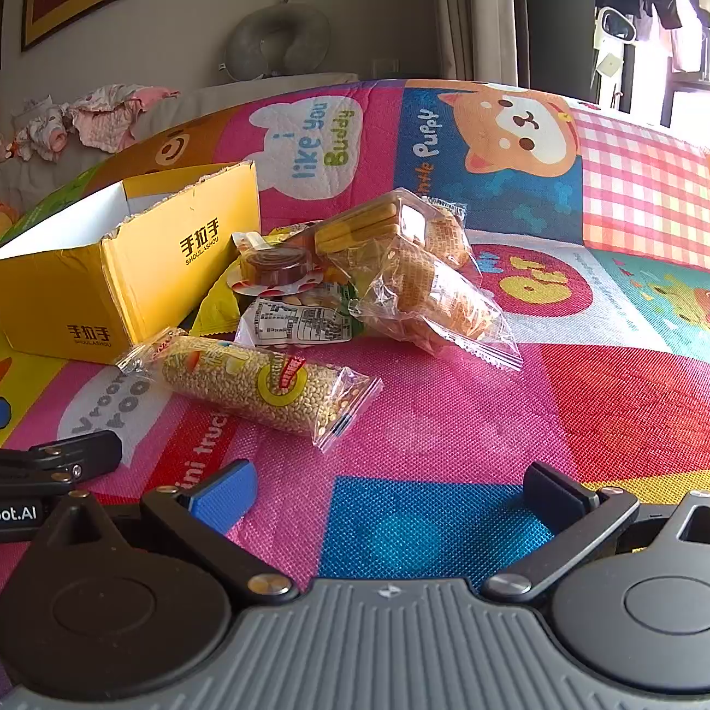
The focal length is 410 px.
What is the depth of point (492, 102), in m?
0.379
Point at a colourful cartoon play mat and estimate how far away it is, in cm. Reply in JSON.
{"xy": [494, 426], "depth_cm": 17.7}
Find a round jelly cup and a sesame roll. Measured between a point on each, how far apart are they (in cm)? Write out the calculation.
Round jelly cup: pixel (276, 265), depth ≈ 22.5 cm
Sesame roll: pixel (254, 383), depth ≈ 16.7 cm
Difference in the image plane ≈ 6.7 cm
Depth difference = 22.5 - 16.7 = 5.8 cm
Straight-line distance = sqrt(difference in the image plane^2 + depth difference^2) = sqrt(6.7^2 + 5.8^2) = 8.9 cm
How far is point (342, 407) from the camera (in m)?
0.166
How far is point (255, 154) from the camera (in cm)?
37.3
